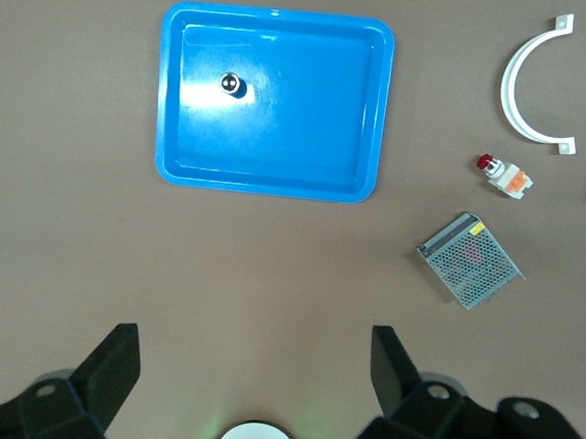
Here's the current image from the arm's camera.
the blue tray - width: 13 inches
spatial distance the capacitor at column 229, row 83 to the blue tray at column 308, row 101: 5 inches
